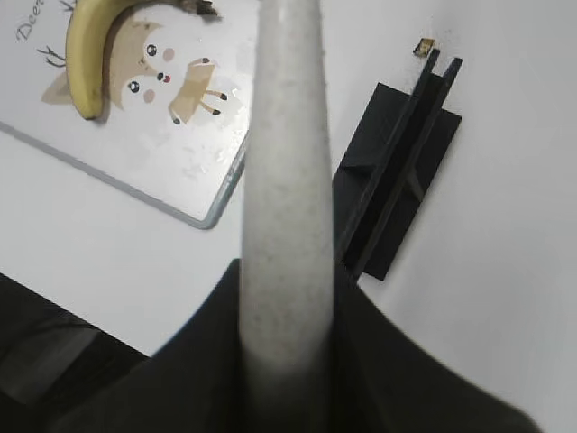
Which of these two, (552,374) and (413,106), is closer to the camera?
(413,106)

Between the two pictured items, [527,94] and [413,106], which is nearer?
[413,106]

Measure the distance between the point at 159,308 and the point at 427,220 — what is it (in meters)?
0.26

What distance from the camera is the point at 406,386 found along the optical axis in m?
0.07

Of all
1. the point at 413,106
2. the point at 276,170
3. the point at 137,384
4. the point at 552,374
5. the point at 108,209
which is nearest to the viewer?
the point at 137,384

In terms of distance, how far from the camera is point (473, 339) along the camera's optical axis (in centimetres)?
37.8

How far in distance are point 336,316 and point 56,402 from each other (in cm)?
67.6

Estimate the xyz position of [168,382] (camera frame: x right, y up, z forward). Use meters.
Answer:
(-0.018, -0.028, 0.067)

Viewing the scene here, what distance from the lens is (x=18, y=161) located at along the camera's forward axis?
0.44m

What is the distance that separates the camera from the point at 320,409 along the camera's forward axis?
91 millimetres

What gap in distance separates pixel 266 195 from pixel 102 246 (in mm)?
379

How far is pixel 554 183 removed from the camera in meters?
0.37

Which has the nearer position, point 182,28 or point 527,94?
point 527,94

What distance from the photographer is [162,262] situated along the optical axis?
41.5 centimetres

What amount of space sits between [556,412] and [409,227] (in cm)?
19.3

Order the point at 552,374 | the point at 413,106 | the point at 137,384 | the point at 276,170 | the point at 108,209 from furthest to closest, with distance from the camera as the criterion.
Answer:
the point at 108,209 → the point at 552,374 → the point at 413,106 → the point at 276,170 → the point at 137,384

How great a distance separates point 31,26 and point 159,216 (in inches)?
8.86

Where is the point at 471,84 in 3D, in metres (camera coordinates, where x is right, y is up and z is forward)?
(0.156, 0.100, 0.384)

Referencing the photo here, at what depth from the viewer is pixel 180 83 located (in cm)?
41.1

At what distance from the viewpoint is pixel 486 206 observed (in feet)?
1.25

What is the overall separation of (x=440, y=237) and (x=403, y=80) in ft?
0.46

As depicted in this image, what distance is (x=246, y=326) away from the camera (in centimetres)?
9.0

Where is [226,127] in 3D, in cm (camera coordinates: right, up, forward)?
(-5.8, 6.6, 40.4)
